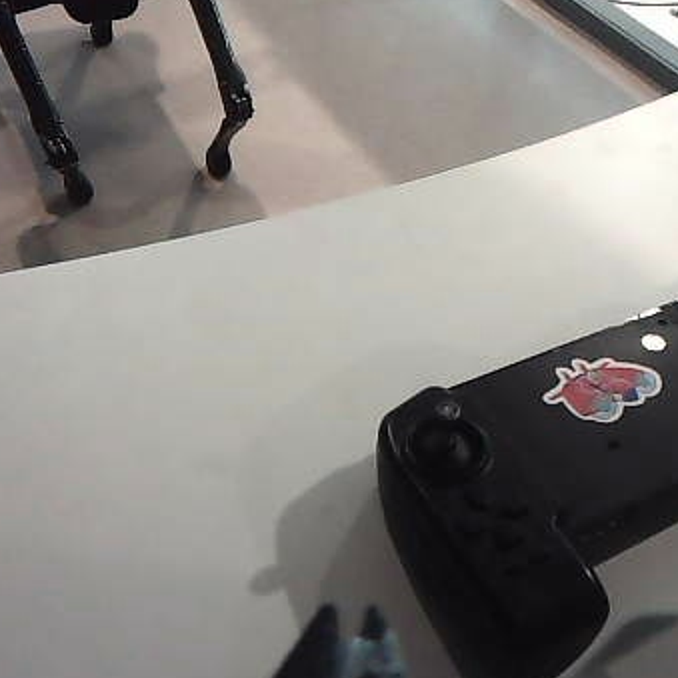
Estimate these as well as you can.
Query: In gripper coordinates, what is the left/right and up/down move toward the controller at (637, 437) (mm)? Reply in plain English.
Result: The in-plane displacement from the gripper axis to the controller at (637, 437) amounts to 88 mm to the right and 151 mm down.
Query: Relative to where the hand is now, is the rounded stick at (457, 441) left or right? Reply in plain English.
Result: Aligning the TCP with the rounded stick at (457, 441) requires a shift to the right.
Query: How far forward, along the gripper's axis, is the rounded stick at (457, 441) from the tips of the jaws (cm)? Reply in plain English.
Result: The approach-axis offset between the TCP and the rounded stick at (457, 441) is 19.9 cm.
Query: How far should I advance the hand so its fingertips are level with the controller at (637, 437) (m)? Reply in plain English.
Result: Projected onto the approach axis, the distance from the fingertips to the controller at (637, 437) comes to 0.222 m.
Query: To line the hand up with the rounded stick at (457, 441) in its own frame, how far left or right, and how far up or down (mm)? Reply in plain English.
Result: To center the rounded stick at (457, 441) on the tool axis, the gripper moves 16 mm to the right and 135 mm down.
